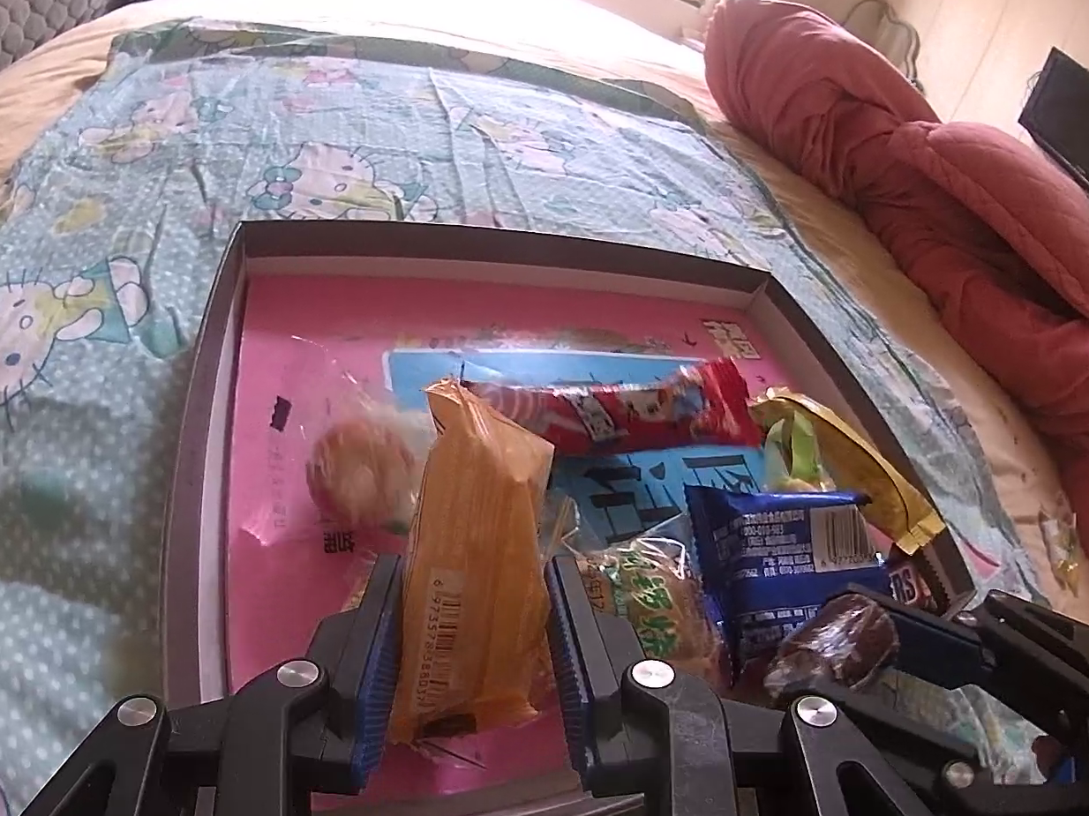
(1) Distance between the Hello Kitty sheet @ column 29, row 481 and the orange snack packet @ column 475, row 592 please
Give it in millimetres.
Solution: They're about 154 millimetres apart.
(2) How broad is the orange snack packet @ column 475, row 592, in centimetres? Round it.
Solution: 3 centimetres
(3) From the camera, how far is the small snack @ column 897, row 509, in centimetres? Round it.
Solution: It's 17 centimetres away.
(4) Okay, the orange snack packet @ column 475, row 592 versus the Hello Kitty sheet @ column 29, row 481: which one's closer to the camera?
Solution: The orange snack packet.
